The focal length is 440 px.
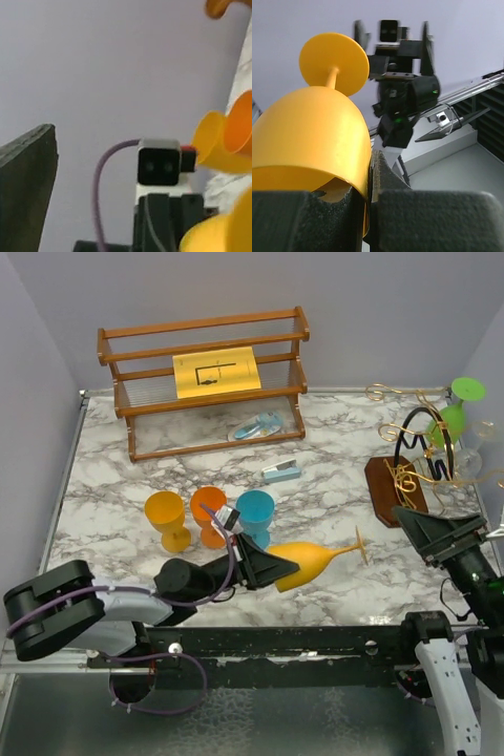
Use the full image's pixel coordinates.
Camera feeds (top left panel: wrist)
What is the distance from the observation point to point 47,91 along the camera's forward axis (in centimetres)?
92.5

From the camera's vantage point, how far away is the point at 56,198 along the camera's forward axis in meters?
0.904

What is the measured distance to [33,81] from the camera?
0.920 meters

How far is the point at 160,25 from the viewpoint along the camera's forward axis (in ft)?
3.322

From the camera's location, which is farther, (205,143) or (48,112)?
(48,112)

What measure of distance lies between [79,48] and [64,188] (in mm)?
286

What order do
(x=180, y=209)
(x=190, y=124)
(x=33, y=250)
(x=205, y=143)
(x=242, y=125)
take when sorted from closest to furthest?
(x=33, y=250)
(x=180, y=209)
(x=242, y=125)
(x=205, y=143)
(x=190, y=124)

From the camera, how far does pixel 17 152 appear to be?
12.3cm

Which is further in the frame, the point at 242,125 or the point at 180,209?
the point at 242,125

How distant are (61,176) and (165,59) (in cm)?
33.8

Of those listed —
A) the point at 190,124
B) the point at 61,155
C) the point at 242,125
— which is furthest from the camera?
the point at 190,124

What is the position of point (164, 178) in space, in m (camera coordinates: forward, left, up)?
(0.443, -0.039, -0.051)

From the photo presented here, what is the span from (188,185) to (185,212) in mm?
50

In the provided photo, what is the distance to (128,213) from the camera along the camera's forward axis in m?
0.936

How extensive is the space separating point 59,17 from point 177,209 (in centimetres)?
65.2

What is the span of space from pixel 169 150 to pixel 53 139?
0.951 ft

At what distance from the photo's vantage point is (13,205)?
0.119 meters

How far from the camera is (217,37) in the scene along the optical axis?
1.049 metres

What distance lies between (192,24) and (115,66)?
0.223 m

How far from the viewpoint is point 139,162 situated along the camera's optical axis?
0.442 metres

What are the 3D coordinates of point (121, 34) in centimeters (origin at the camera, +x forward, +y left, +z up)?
(98.5, 0.9, 20.4)

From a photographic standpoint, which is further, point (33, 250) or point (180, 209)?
point (180, 209)

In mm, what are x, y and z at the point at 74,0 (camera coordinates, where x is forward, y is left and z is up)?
(966, 110, 272)
